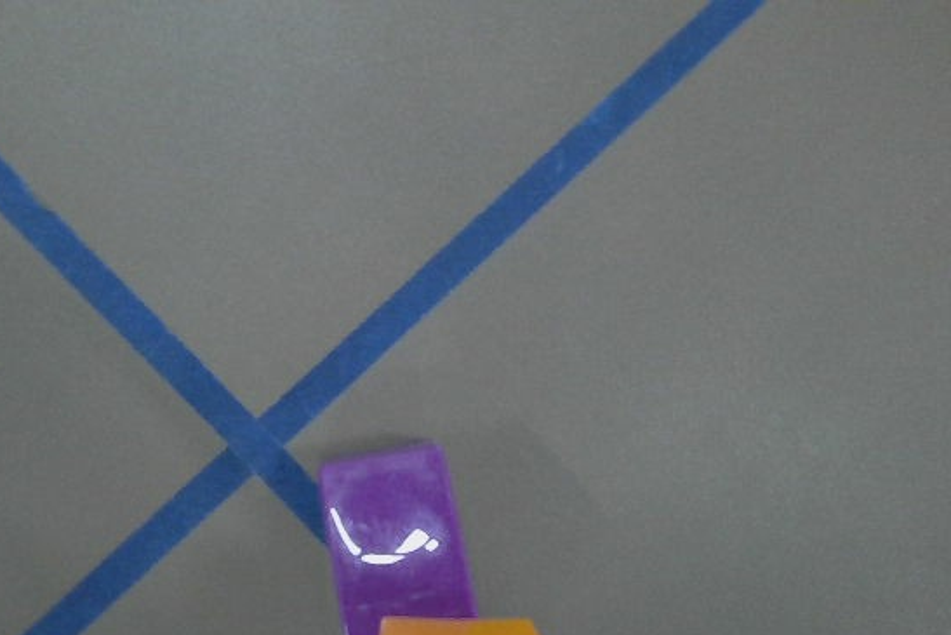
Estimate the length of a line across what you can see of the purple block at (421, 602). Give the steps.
Real span: about 3.2 cm
Opposite edges: (342, 617), (474, 593)
Apparent span = sqrt((474 - 342)^2 + (617 - 593)^2) = 134 px
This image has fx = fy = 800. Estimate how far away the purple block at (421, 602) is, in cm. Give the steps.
Depth = focal length * real span / apparent span = 800 * 3.2 / 134 = 19.1 cm
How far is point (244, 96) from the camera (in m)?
0.208
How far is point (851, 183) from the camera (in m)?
0.218
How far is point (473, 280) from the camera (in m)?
0.214
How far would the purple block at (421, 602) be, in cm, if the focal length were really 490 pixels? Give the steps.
Depth = focal length * real span / apparent span = 490 * 3.2 / 134 = 11.7 cm
